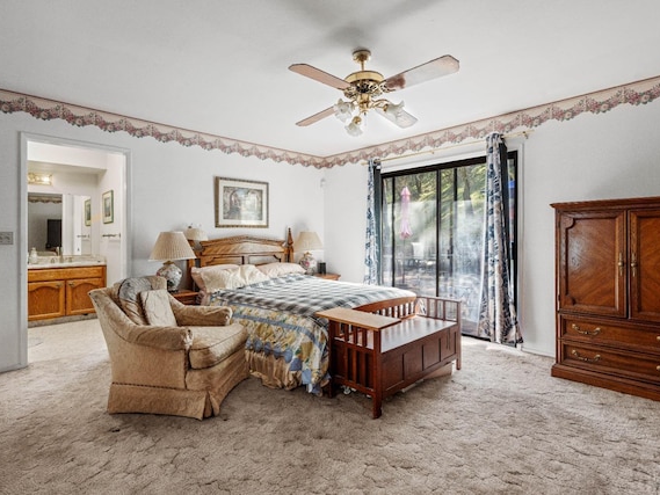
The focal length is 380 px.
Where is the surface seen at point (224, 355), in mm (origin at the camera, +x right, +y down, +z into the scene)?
(-794, 810, 2826)

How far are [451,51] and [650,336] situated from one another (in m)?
2.70

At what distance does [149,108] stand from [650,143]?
4.86 meters

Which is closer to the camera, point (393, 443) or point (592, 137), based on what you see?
point (393, 443)

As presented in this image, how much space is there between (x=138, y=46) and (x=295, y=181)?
3413 mm

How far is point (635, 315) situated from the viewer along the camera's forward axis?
3069mm

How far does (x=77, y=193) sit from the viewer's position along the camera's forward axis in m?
6.21

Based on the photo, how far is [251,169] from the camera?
546cm

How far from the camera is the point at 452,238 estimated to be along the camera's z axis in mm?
4925

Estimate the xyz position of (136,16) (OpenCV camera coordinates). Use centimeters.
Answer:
(-124, -147, 239)

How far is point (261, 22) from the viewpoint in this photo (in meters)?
2.47

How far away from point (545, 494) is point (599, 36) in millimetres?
2928

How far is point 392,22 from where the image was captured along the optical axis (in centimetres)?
250

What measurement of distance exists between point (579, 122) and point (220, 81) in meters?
3.50

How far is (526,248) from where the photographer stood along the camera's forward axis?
4222 millimetres

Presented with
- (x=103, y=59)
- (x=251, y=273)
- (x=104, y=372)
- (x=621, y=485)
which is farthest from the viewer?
(x=251, y=273)

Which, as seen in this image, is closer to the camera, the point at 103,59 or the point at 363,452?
the point at 363,452

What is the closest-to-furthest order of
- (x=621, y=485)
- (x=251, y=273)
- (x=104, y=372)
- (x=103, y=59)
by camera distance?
(x=621, y=485), (x=103, y=59), (x=104, y=372), (x=251, y=273)

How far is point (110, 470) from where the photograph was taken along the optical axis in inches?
81.3

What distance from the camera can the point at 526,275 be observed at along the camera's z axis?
167 inches

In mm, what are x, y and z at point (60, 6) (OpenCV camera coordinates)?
(-1639, -1467, 2271)

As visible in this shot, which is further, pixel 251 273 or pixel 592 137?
pixel 251 273

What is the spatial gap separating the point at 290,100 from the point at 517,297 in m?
3.25
